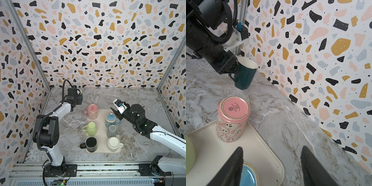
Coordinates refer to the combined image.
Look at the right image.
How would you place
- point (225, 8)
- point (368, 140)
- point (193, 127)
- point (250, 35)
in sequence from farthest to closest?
point (250, 35) > point (368, 140) > point (193, 127) > point (225, 8)

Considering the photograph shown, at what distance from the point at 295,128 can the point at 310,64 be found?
0.291m

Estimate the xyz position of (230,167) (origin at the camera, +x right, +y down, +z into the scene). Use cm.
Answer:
(-3.2, 4.6, 6.7)

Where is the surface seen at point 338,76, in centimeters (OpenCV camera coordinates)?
(25.1, -6.8, 46.4)

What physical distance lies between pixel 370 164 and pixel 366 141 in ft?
0.341

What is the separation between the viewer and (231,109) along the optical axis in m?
0.277

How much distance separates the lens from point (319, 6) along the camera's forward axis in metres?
0.429

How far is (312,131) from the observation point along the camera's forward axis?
508mm

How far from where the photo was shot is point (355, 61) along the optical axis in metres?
0.417

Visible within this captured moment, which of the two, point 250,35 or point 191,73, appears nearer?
point 191,73

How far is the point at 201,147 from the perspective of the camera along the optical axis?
284mm

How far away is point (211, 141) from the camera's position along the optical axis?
0.304 m

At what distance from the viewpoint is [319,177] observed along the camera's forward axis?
63mm

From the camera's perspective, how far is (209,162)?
0.271 m

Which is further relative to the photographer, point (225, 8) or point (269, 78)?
point (269, 78)

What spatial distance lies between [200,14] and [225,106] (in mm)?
195

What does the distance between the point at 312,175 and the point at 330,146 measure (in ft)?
1.621

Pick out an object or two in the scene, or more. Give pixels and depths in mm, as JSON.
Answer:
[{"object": "dark green mug", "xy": [245, 75], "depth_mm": 397}]
